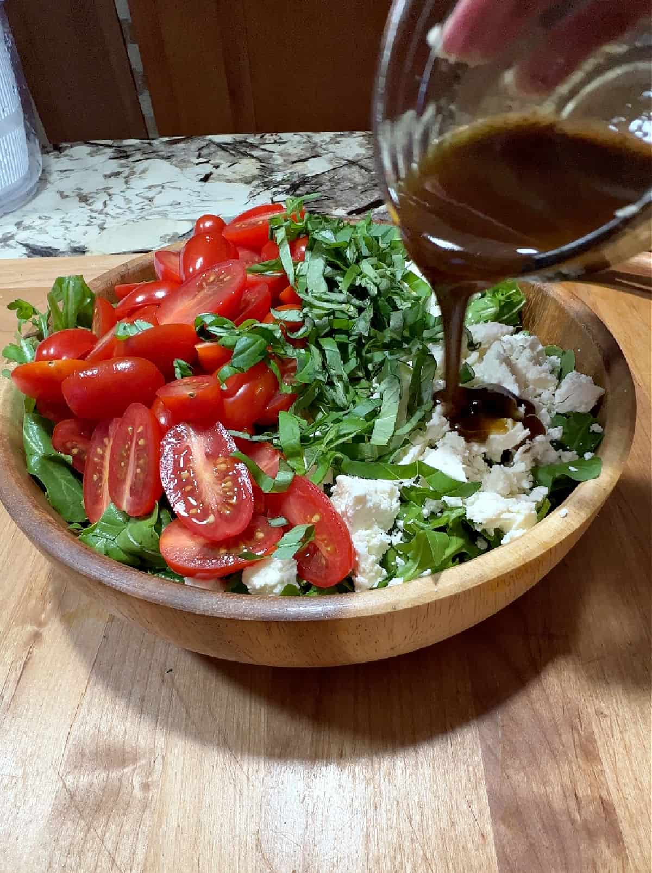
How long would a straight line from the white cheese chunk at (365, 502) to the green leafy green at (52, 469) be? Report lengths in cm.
11.7
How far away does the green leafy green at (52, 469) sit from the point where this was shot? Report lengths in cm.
36.0
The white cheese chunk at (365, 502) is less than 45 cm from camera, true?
Yes
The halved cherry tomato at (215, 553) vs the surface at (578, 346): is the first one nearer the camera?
Yes
